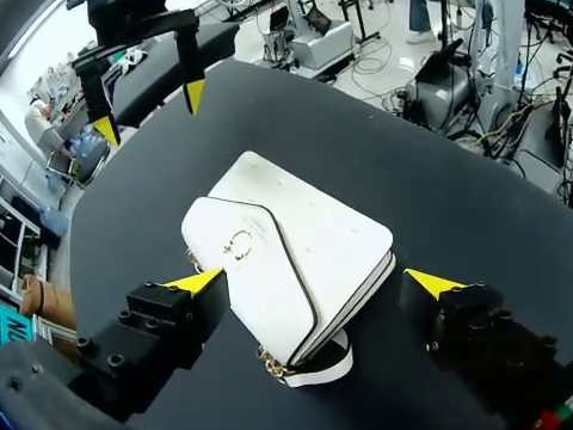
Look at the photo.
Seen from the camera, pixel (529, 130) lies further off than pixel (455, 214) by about 15.2 inches.
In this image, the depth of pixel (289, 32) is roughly 68.5 inches.
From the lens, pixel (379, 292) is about 8.4 inches away.
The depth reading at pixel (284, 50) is 73.0 inches.
